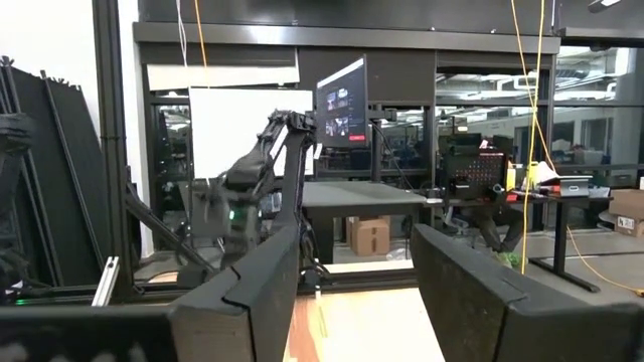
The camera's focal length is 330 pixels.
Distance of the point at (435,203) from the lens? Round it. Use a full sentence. In camera coordinates, the point at (435,203) has a depth of 2.3 m.
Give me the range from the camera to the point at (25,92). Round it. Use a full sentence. From where the picture was taken, the point at (25,92) is about 2.2 m away.
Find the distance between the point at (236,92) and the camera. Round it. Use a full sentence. The camera is separated from the point at (236,92) by 3.0 m.
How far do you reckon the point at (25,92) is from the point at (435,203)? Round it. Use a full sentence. The 3D distance between the point at (25,92) and the point at (435,203) comes to 3.0 m.
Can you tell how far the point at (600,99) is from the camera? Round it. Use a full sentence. Looking through the camera, the point at (600,99) is about 4.0 m away.
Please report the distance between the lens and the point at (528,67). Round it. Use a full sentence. Looking through the camera, the point at (528,67) is about 3.6 m away.
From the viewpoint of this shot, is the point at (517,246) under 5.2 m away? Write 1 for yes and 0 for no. 1
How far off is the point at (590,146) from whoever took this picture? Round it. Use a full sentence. Measured from the camera, the point at (590,146) is 4.0 m away.
